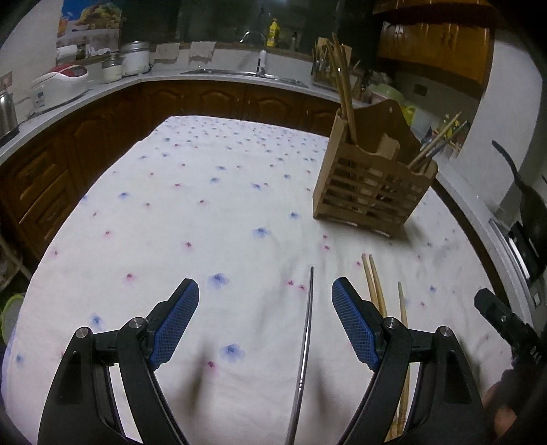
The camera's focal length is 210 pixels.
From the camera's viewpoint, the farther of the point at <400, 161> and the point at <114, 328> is the point at <400, 161>.
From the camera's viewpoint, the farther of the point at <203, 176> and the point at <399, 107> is the point at <203, 176>.
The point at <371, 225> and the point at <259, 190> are 17 centimeters apart.
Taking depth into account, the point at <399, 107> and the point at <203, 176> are 31 centimeters apart.
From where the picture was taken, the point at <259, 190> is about 31 centimeters away.
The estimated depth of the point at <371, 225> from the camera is 28 centimeters.
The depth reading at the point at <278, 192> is 31 centimeters.
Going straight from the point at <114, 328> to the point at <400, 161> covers 40 centimeters.
